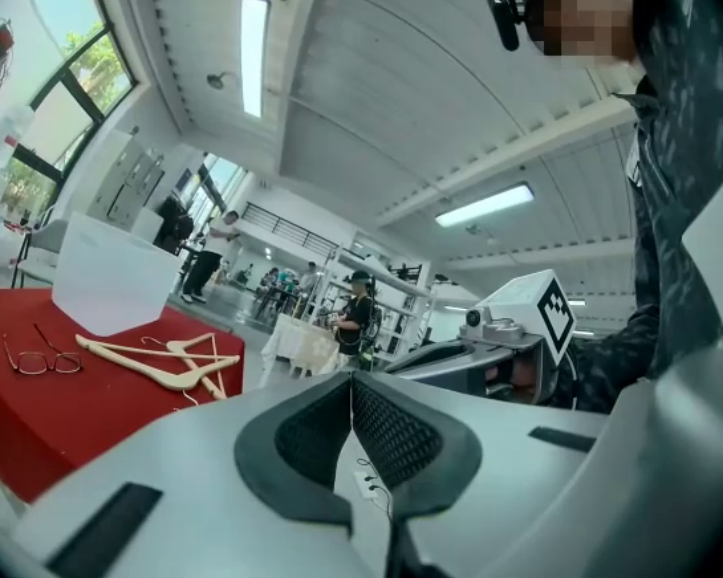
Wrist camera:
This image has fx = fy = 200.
### Give me the range from the camera to the point at (x=406, y=194). Use m. Just the number.
2.8

### Work out how far the point at (x=356, y=345) is from the camera's viewpoint. Use m. Just the number.
2.1

### What is the distance between the point at (x=255, y=275) and the point at (x=406, y=194), measured point to point (m)? Just the number.
3.6

### Compute the depth of the point at (x=327, y=169) in camera coordinates. Use m. Just the number.
2.8

